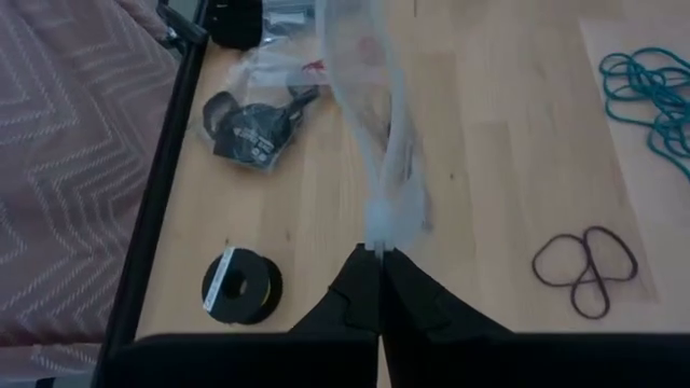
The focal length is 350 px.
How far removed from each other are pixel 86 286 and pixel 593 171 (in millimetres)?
1114

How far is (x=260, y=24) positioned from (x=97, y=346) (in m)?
0.950

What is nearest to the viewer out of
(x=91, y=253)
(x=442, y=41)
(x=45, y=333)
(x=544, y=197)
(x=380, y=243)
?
(x=380, y=243)

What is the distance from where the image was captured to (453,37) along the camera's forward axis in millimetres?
405

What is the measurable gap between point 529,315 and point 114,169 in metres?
1.161

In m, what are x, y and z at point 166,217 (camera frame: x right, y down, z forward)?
(-0.211, 0.023, 0.405)

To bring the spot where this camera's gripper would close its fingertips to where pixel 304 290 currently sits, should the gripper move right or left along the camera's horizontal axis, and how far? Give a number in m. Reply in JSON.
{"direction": "left", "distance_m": 0.051}

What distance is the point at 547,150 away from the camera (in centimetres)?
32.7

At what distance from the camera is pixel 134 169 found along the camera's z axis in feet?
3.676

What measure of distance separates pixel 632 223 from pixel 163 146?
49.5 cm

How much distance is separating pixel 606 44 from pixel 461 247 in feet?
0.860

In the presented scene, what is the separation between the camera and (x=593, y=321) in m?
0.268

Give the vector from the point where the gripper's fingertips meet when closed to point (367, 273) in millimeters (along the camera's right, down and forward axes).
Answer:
(-5, -1, -27)

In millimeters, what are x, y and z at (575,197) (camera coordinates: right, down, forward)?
(201, 1, 305)

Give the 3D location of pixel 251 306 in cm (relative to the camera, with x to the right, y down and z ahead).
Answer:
(-8.4, 9.6, 30.5)

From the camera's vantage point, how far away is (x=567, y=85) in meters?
0.347

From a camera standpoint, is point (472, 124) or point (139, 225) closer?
point (472, 124)

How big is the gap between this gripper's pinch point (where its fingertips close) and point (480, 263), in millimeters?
225

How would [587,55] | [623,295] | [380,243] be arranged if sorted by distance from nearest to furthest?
[380,243], [623,295], [587,55]

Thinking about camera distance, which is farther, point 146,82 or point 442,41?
point 146,82

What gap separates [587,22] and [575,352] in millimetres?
455

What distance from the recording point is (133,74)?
114.0 centimetres

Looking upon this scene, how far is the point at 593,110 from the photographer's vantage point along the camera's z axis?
33.1cm

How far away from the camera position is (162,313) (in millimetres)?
360

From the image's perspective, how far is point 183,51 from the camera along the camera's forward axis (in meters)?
0.491

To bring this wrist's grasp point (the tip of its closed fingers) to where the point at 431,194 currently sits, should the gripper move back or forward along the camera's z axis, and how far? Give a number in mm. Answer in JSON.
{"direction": "forward", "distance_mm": 229}

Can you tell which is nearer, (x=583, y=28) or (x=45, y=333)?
(x=583, y=28)
